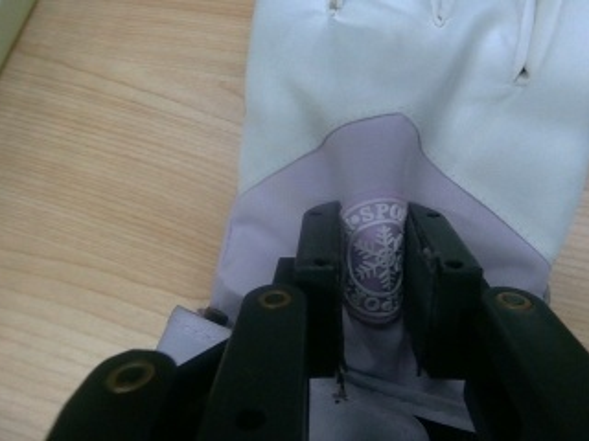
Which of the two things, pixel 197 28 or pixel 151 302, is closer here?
pixel 151 302

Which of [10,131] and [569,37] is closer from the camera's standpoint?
[569,37]

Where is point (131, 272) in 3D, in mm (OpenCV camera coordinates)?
(-70, 23, 179)

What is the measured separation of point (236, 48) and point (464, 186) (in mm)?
133

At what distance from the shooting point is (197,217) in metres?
0.180

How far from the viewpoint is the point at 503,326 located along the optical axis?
0.061 metres

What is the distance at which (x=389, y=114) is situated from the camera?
111 mm

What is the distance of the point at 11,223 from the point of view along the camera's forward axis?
195 mm

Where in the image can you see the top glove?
[429,101]

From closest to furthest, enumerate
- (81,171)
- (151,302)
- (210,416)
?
(210,416) → (151,302) → (81,171)

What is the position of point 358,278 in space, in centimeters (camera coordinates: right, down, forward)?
(1.5, 1.4, 9.5)

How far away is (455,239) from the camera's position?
82 millimetres

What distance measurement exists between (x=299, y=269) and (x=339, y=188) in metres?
0.045

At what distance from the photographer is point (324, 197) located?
0.123 meters

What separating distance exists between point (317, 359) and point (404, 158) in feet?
0.195

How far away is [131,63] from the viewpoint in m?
0.206

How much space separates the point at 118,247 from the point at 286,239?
0.292ft

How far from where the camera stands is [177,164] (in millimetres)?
188
